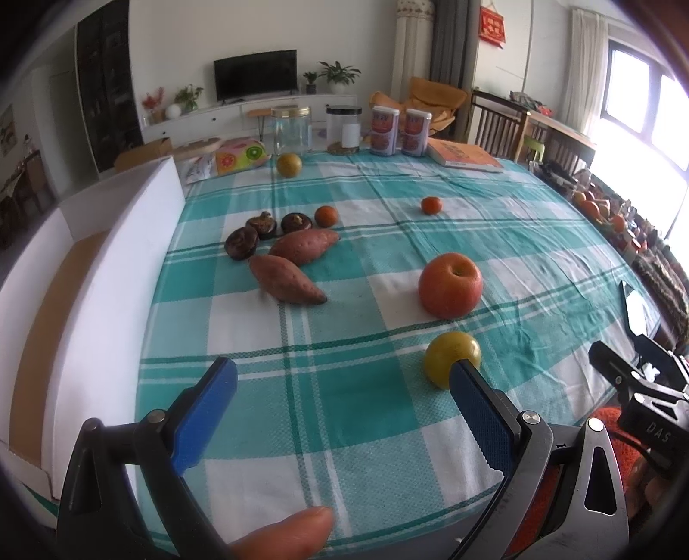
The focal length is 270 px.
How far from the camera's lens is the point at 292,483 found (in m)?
0.155

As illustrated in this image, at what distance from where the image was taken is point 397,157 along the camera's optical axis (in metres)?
0.582

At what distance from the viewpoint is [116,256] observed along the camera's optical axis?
0.191m

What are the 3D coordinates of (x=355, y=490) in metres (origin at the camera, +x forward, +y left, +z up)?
(0.153, -0.011, -0.150)

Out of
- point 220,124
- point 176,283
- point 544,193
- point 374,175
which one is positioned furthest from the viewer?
point 220,124

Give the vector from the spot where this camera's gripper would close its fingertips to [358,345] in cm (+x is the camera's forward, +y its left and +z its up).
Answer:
(11.1, -1.6, -2.0)

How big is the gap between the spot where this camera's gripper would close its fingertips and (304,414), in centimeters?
9.8

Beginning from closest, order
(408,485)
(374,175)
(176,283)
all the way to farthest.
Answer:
(408,485) → (176,283) → (374,175)

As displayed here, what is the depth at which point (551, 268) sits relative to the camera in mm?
330

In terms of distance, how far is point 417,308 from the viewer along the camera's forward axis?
271mm

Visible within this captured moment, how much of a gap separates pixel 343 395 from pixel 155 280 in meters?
0.265

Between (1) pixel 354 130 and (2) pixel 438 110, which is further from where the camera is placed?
(2) pixel 438 110

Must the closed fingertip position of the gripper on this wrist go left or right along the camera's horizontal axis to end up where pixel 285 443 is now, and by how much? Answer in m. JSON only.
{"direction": "left", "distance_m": 0.043}

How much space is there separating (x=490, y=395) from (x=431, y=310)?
18.3 centimetres

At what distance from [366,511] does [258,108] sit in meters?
2.920

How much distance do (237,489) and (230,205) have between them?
40.3 centimetres

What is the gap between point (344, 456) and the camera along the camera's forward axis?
0.563 feet

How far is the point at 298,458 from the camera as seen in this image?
169 mm

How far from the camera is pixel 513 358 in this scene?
0.228 metres

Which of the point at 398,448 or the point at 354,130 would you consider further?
the point at 354,130

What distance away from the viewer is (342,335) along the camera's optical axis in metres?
0.248

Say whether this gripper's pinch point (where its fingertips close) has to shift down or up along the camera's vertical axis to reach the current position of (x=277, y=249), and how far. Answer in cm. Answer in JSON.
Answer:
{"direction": "up", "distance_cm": 7.4}

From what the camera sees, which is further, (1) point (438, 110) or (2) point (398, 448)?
(1) point (438, 110)

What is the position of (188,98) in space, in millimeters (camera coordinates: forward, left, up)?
(1915, 1587, 1946)

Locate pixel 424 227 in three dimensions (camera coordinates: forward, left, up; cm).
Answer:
(37.2, -12.3, 8.5)

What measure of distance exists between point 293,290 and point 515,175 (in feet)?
2.396

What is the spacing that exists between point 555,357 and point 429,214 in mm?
284
